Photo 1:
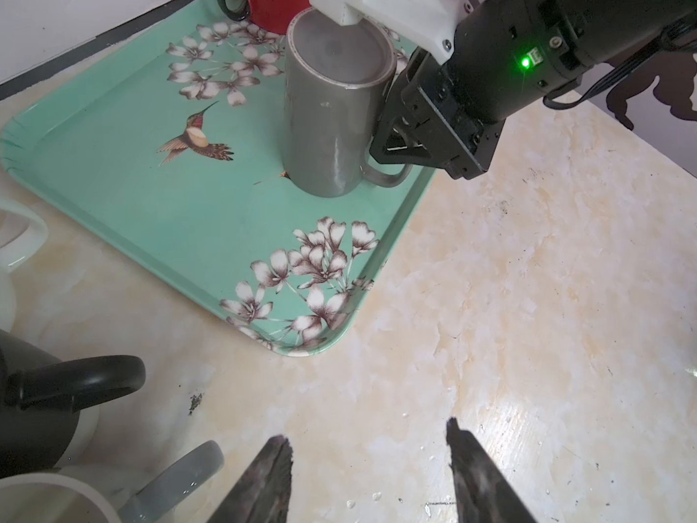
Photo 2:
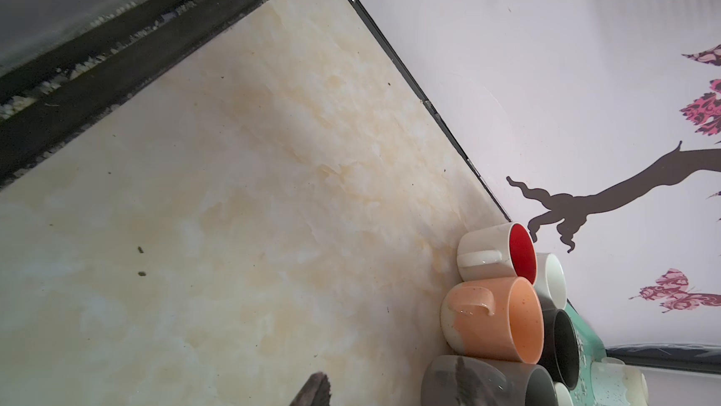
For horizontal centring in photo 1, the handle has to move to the right.
